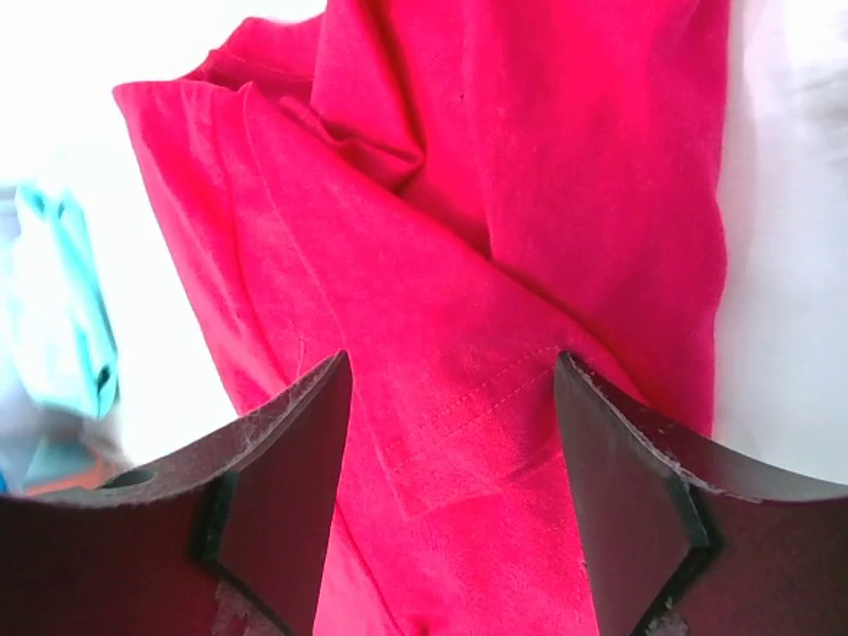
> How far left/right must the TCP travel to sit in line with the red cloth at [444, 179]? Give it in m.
Left: 0.002 m.
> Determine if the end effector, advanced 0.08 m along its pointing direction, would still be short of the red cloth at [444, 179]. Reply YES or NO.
NO.
